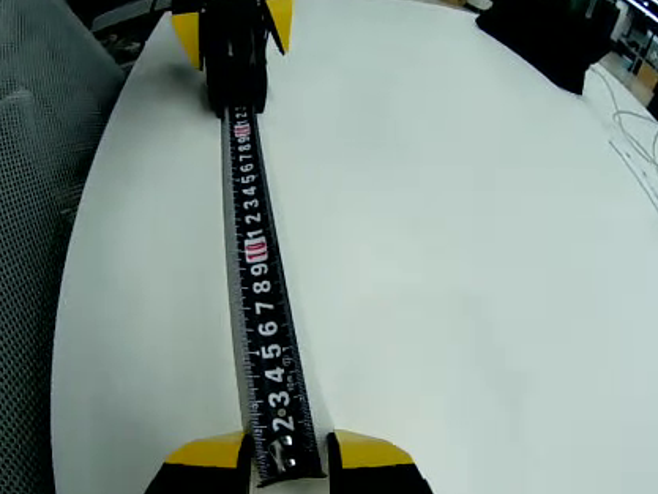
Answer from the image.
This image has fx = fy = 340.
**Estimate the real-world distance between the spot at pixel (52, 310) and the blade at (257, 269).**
Looks like 13.8 cm.

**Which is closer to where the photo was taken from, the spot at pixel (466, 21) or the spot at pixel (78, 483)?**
That's the spot at pixel (78, 483).

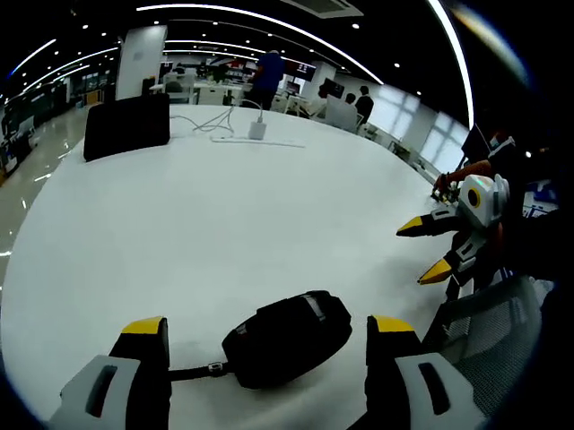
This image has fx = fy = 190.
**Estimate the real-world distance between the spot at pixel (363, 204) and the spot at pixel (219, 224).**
Looks like 28.6 cm.

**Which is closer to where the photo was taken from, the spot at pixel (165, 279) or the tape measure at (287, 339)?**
That's the tape measure at (287, 339).

